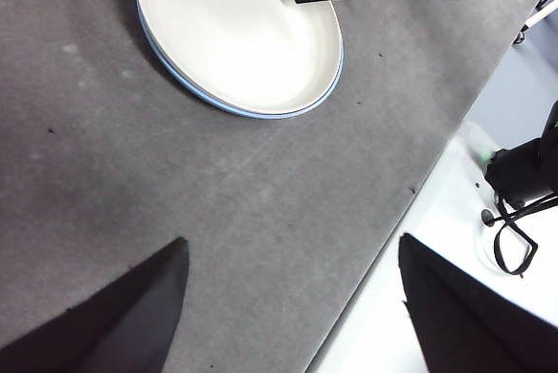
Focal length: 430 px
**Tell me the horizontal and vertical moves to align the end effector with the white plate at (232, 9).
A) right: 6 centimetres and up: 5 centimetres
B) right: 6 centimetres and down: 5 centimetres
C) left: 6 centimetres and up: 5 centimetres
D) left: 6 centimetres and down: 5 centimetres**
C) left: 6 centimetres and up: 5 centimetres

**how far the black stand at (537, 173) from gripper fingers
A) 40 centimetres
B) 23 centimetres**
A) 40 centimetres

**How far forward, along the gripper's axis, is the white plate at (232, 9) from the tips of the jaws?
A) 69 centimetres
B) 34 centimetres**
B) 34 centimetres

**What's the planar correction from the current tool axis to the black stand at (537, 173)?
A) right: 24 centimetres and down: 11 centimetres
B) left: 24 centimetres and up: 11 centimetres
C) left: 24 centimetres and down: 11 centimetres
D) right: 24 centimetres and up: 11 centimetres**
A) right: 24 centimetres and down: 11 centimetres

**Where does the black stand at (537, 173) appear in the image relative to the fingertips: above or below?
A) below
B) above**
B) above

